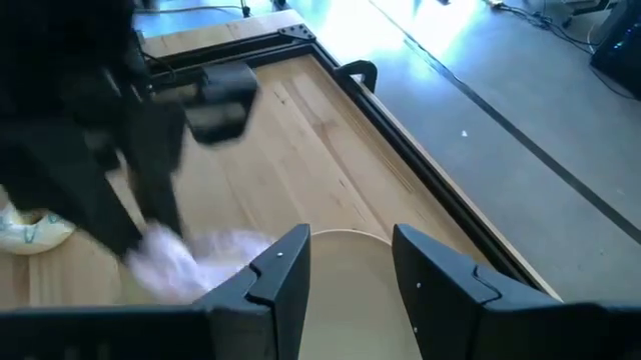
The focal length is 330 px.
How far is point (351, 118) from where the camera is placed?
558 millimetres

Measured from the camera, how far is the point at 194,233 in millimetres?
412

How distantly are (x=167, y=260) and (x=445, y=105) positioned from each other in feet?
6.418

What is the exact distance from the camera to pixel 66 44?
0.140 metres

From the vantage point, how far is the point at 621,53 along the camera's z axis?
208.5 cm

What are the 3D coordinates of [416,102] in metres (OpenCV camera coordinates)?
(0.539, -0.456, 1.884)

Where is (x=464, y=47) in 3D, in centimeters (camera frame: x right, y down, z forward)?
(99.6, -94.5, 228.5)

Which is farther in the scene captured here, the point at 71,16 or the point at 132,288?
the point at 132,288

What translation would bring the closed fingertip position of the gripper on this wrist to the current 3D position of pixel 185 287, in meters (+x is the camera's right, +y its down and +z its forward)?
(-0.072, 0.029, 0.037)

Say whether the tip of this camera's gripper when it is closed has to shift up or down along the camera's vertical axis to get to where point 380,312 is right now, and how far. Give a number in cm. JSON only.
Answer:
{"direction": "down", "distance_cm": 12.5}

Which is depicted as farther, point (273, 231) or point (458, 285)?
point (273, 231)

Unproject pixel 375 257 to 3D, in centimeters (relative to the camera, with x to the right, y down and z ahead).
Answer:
(6.1, 8.9, 38.2)

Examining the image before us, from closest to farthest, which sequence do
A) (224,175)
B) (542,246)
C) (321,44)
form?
(224,175) → (321,44) → (542,246)

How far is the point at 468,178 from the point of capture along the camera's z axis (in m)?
1.554

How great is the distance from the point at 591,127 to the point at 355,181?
6.616 feet

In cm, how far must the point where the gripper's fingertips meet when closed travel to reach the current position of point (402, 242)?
1.9

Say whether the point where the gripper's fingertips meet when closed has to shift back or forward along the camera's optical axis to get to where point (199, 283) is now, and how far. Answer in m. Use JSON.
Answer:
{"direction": "forward", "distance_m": 0.036}

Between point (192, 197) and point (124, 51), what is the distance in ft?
1.021

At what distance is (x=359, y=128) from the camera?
0.543 metres

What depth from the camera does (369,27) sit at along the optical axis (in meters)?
2.400

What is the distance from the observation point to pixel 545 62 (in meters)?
2.214

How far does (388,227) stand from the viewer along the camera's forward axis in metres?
0.430

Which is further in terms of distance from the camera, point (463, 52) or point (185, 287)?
point (463, 52)

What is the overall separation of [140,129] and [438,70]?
2215 mm

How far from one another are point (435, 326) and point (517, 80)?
242.9cm

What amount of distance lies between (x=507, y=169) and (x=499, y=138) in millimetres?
219

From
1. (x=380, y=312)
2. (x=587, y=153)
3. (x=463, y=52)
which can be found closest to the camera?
(x=380, y=312)
